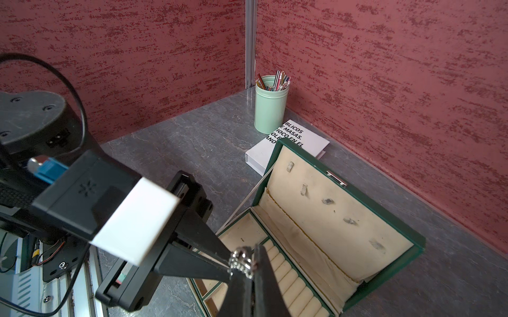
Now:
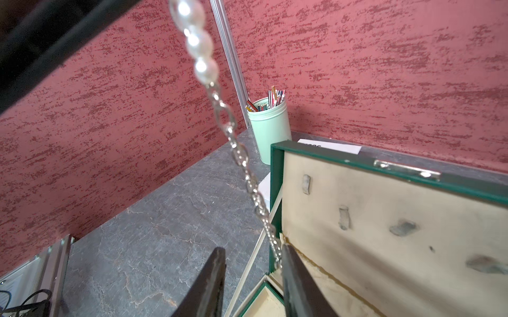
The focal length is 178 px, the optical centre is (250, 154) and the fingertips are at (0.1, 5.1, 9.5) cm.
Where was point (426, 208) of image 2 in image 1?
[338, 196]
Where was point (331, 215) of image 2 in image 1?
[298, 186]
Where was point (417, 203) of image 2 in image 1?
[336, 193]
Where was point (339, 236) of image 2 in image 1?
[298, 197]
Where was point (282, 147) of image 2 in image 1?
[284, 145]
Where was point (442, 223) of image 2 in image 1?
[341, 203]
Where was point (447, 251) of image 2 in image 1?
[339, 213]
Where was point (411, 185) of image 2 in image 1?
[336, 185]
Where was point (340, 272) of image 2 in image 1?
[293, 213]
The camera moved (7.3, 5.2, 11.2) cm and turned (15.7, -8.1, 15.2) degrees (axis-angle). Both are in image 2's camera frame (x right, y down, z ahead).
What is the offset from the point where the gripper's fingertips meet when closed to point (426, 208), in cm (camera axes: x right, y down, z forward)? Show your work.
Match in image 1: (338, 196)
Lens distortion: small, but non-square pixels can throw off triangulation
Estimated depth: about 12.0 cm
Right of the camera: about 11.9 cm
Down from the camera: about 3.4 cm
From the fingertips = (right, down, depth) - fingertips = (11.9, 3.4, 12.0) - (0.1, 5.1, 9.5) = (11.8, -1.7, 2.5) cm
Would the fingertips close on that exact spot? no
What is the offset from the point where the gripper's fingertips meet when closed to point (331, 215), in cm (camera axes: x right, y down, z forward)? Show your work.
Match in image 1: (298, 186)
Lens distortion: small, but non-square pixels can throw off triangulation
Estimated depth: about 17.0 cm
Right of the camera: about 7.8 cm
Down from the camera: about 5.4 cm
From the fingertips = (right, down, depth) - fingertips = (7.8, 5.4, 17.0) - (0.1, 5.1, 9.5) = (7.7, 0.3, 7.5) cm
Would the fingertips close on that exact spot? no
